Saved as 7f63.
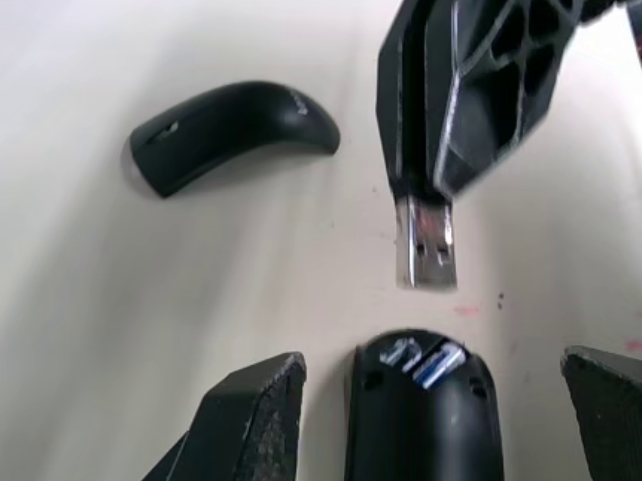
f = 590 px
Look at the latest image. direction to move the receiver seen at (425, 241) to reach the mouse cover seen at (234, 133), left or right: left
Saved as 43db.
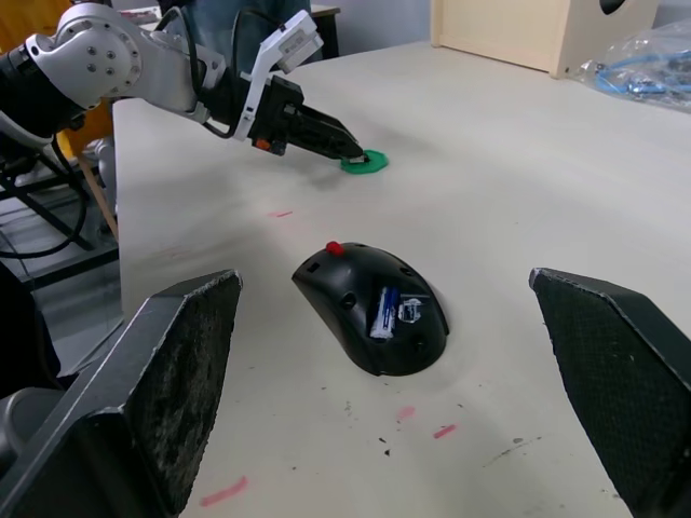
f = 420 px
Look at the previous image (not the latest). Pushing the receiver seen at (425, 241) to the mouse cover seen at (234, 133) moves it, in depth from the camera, farther
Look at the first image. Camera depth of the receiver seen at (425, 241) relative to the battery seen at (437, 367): closer.
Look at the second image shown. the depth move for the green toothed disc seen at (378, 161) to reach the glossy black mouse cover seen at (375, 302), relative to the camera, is closer
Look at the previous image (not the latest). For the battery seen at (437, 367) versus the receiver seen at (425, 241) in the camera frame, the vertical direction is down.
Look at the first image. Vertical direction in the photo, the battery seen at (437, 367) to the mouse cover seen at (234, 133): up.
